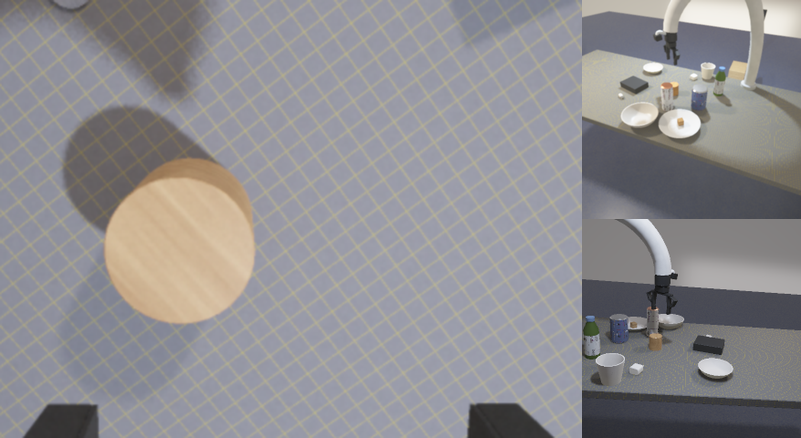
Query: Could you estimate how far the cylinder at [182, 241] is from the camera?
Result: 23 centimeters
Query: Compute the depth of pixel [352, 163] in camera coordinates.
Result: 29 centimeters
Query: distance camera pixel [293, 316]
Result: 30 centimeters
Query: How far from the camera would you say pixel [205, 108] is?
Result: 28 centimeters
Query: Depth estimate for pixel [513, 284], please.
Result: 30 centimeters
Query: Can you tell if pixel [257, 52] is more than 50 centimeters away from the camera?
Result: Nope
